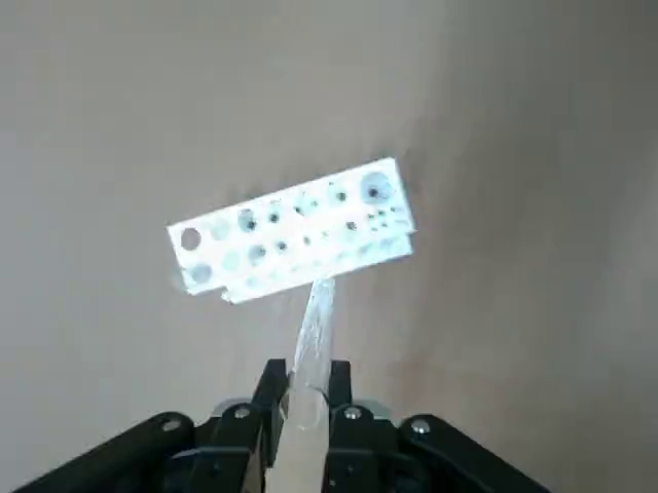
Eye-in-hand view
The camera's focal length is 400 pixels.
Q1. Distance of pixel 117,16 from camera < 30 inches?
A: Yes
B: No
A1. A: Yes

Q2. What depth does the camera see pixel 36,451 at?
A: 11.1 inches
B: 5.9 inches
C: 39.6 inches
D: 21.0 inches
A2. D: 21.0 inches

Q3. Where along the depth axis is pixel 105,460, counting from the camera?
A: 3.5 inches
B: 1.7 inches
A3. A: 3.5 inches

Q4. Which is farther out, pixel 475,341 or pixel 295,200?
A: pixel 295,200
B: pixel 475,341
A4. B: pixel 475,341

